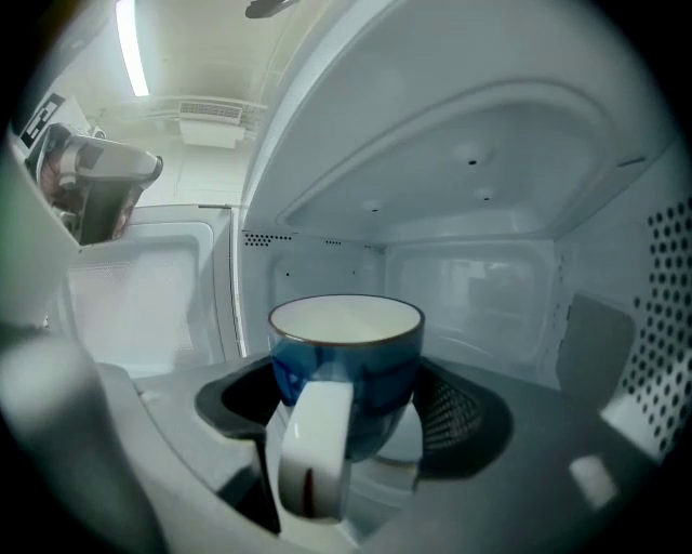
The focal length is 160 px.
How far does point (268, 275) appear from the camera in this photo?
22.4 cm

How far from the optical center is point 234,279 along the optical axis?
7.86 inches

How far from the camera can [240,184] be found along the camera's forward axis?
2.409 m

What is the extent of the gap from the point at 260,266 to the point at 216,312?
9.0cm

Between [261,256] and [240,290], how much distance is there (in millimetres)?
54

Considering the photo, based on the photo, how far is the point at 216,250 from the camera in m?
0.182

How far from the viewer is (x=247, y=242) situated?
0.195 m

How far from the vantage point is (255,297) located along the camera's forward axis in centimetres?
21.3

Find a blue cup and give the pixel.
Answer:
(347, 356)

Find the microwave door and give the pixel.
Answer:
(142, 303)

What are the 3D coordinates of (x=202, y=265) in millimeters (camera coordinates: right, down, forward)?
(-190, -11, 174)

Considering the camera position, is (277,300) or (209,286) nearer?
(209,286)

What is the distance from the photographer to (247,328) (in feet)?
0.679

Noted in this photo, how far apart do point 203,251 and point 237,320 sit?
0.352 ft

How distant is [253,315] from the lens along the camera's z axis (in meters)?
0.212

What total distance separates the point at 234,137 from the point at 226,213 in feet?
10.199

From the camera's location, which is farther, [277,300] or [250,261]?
[277,300]

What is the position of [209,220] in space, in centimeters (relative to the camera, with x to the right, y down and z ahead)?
(-17.9, -7.0, 17.1)
